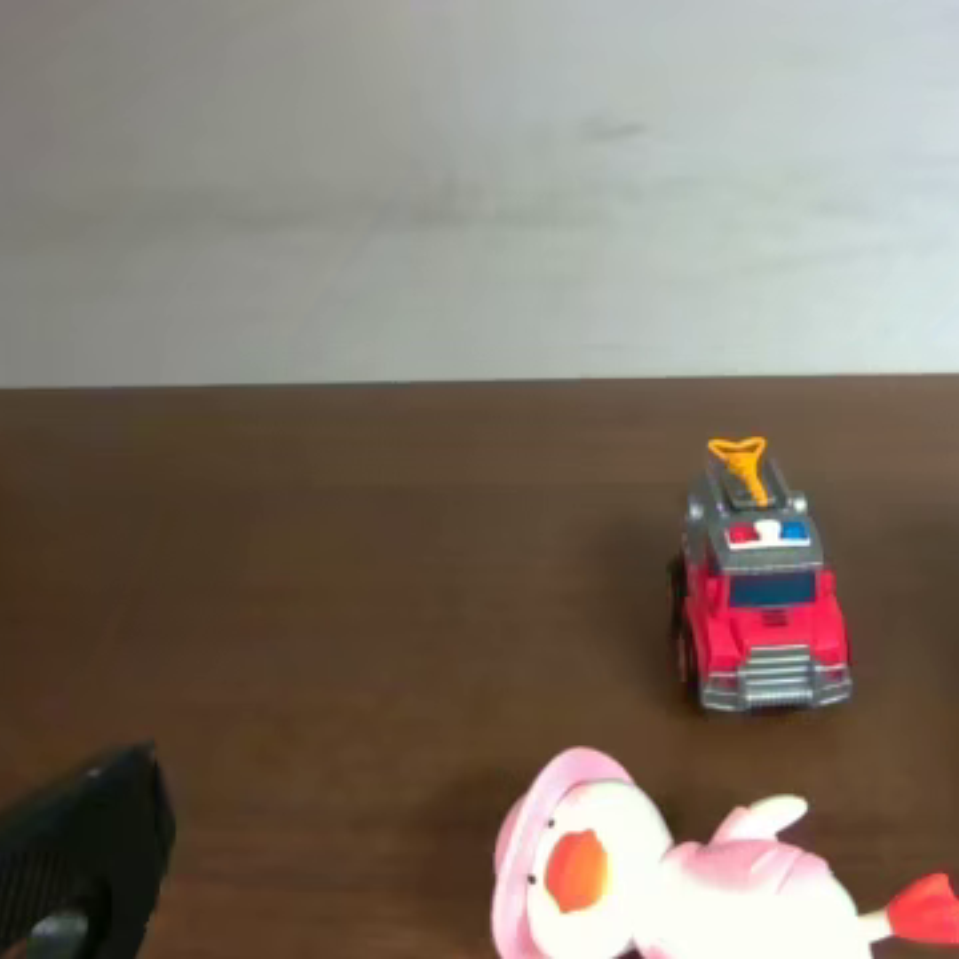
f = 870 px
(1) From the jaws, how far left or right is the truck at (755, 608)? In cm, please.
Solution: 6.5 right
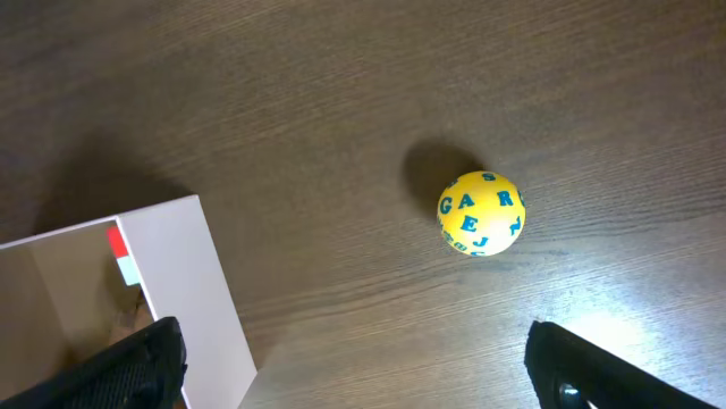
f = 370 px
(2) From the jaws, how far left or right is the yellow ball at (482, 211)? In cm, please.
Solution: 8.6 right
